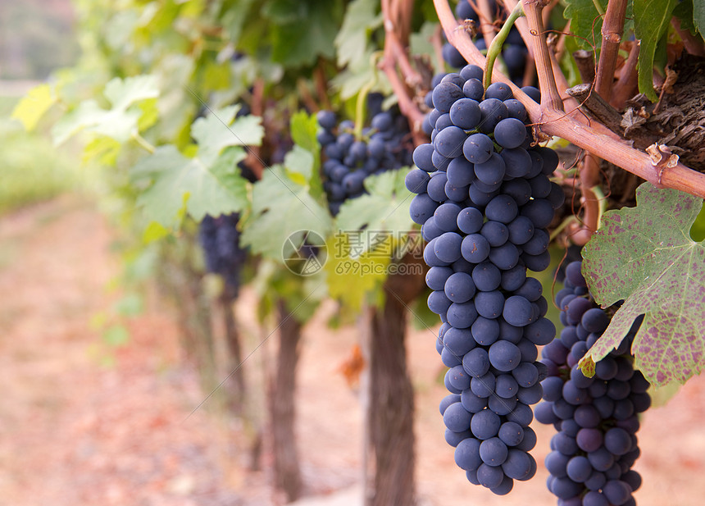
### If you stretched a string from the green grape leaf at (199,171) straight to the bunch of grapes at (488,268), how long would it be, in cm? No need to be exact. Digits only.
28

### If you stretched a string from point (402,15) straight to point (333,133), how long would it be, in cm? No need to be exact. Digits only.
10

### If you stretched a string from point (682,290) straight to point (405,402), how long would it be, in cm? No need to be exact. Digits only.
41

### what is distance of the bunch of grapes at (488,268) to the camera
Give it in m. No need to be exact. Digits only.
0.35

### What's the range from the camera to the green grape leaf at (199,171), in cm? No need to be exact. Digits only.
54

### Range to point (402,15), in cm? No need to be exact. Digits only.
50

